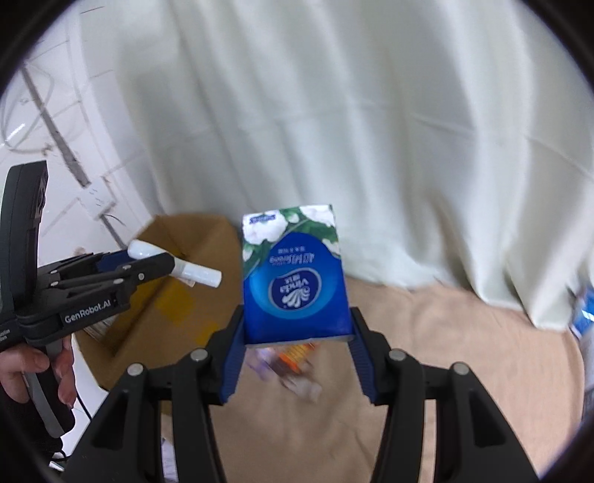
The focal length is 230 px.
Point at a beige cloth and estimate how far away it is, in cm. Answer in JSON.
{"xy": [275, 436], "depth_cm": 23.1}
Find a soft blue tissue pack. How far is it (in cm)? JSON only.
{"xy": [293, 277], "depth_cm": 11.2}
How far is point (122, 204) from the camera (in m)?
0.460
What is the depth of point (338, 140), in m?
0.262
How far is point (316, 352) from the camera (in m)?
0.316
